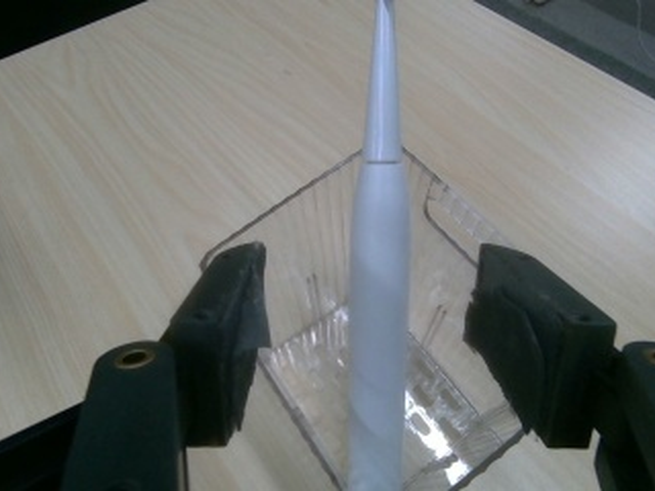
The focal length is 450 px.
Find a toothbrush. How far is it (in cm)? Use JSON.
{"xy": [381, 230], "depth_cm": 16.6}
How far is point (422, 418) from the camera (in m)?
0.231
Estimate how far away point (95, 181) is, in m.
0.324
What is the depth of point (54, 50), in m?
0.411
